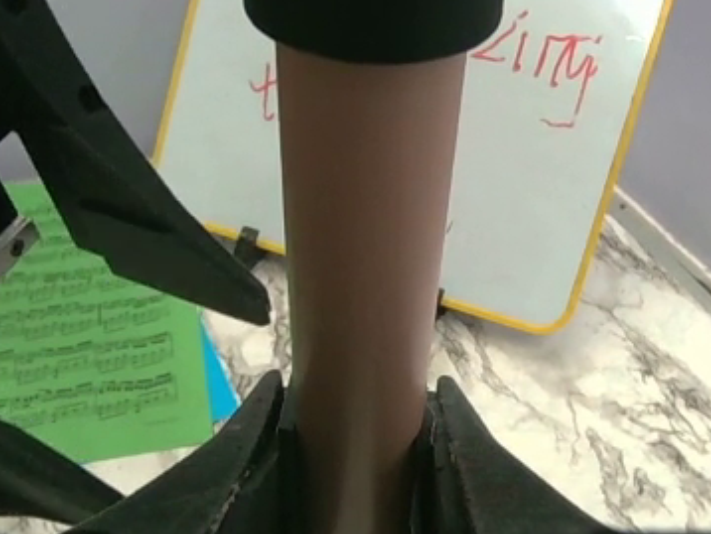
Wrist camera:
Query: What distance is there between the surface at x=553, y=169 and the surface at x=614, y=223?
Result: 0.180 m
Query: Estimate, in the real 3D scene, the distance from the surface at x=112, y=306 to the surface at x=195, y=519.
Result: 0.529 m
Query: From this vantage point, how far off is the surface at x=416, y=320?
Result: 0.096 m
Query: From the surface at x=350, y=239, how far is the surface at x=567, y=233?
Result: 0.484 m
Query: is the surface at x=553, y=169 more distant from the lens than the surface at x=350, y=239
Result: yes
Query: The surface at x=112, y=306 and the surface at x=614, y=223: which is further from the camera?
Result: the surface at x=614, y=223
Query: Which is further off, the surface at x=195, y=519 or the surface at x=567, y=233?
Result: the surface at x=567, y=233
